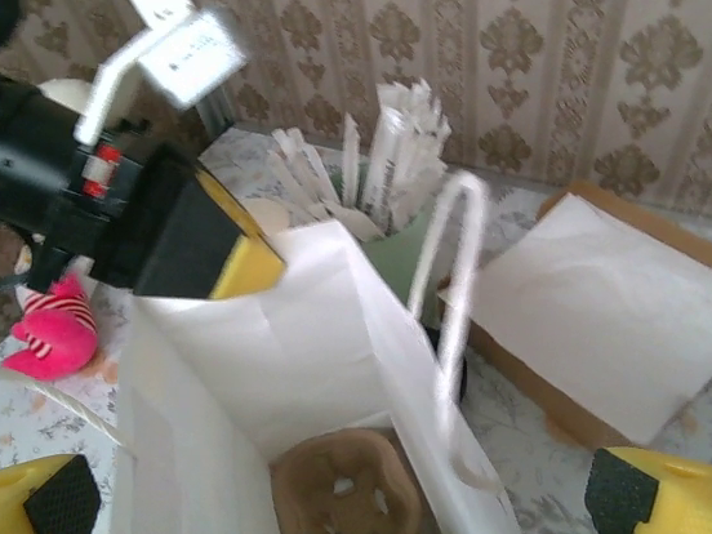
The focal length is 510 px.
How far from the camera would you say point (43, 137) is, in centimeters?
19.8 cm
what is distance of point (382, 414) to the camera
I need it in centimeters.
39.5 cm
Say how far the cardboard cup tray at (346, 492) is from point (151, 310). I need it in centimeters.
24.6 cm
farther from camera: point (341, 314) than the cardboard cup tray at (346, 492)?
no
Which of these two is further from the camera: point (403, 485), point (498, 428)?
point (498, 428)
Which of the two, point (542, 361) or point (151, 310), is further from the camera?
point (542, 361)
